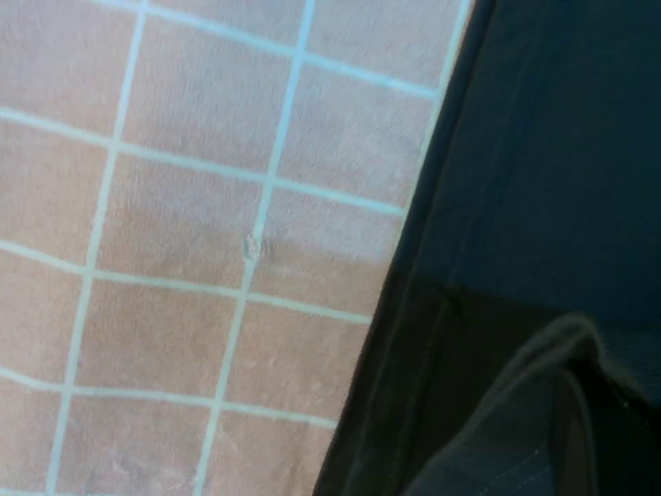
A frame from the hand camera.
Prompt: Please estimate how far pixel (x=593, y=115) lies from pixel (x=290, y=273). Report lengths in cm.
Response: about 11.5 cm

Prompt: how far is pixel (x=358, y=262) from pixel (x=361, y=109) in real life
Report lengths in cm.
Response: about 5.0 cm

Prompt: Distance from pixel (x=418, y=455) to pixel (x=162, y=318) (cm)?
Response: about 10.2 cm

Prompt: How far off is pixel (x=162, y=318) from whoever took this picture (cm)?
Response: about 21.2 cm

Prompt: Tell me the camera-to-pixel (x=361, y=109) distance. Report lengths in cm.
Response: about 20.2 cm

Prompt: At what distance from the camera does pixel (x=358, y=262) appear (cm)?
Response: about 21.1 cm

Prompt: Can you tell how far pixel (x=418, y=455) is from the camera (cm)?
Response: about 22.3 cm

